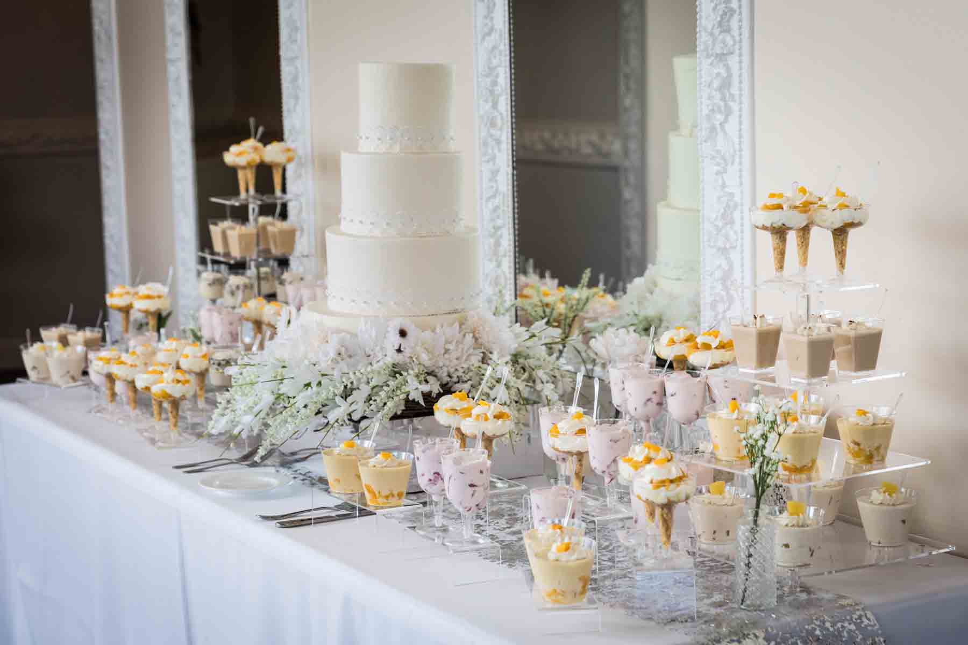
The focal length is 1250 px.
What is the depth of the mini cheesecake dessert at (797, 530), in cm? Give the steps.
Edges: (795, 500), (795, 568)
True size ~ 13.3 cm
Size in the image = 568 - 500 = 68 px
Depth = focal length * true size / size in the image = 1250 * 13.3 / 68 = 244.5 cm
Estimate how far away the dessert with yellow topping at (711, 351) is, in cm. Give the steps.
Edges: (687, 355), (734, 355)
True size ~ 10.3 cm
Size in the image = 734 - 687 = 47 px
Depth = focal length * true size / size in the image = 1250 * 10.3 / 47 = 273.9 cm
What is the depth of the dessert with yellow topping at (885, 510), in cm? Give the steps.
Edges: (885, 481), (885, 547)
True size ~ 13.4 cm
Size in the image = 547 - 481 = 66 px
Depth = focal length * true size / size in the image = 1250 * 13.4 / 66 = 253.8 cm
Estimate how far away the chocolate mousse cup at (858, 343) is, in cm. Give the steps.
Edges: (858, 320), (858, 373)
True size ~ 10.3 cm
Size in the image = 373 - 320 = 53 px
Depth = focal length * true size / size in the image = 1250 * 10.3 / 53 = 242.9 cm
